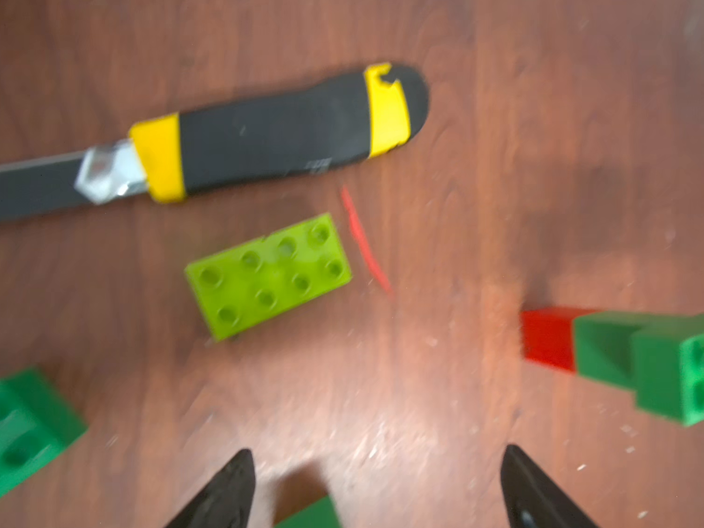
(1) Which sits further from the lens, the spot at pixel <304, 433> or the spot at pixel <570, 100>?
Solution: the spot at pixel <570, 100>
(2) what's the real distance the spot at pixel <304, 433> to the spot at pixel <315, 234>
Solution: about 0.096 m
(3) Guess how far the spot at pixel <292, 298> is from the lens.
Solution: about 0.143 m
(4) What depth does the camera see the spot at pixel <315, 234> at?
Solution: about 0.146 m
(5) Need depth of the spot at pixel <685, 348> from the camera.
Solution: about 0.104 m
